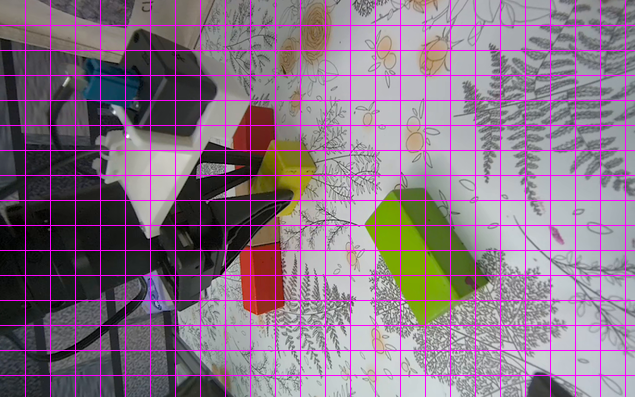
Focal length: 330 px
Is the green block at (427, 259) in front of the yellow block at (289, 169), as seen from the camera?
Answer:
yes
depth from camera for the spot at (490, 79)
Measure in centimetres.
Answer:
approximately 15.1 centimetres
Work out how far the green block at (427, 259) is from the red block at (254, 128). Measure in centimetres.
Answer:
approximately 20.9 centimetres
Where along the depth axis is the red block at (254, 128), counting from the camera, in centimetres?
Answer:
approximately 30.9 centimetres
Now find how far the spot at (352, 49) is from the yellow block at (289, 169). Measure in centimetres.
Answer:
approximately 9.5 centimetres
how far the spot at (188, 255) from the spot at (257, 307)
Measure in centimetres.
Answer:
approximately 13.1 centimetres
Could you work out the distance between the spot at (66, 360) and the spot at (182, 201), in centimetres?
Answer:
approximately 55.3 centimetres
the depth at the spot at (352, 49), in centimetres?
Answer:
approximately 22.9 centimetres
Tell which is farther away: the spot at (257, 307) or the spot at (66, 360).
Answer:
the spot at (66, 360)
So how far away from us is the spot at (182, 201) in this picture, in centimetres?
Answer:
approximately 21.1 centimetres
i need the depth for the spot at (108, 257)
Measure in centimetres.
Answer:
approximately 20.4 centimetres
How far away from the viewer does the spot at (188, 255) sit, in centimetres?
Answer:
approximately 20.2 centimetres
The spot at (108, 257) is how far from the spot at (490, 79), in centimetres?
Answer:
approximately 22.5 centimetres
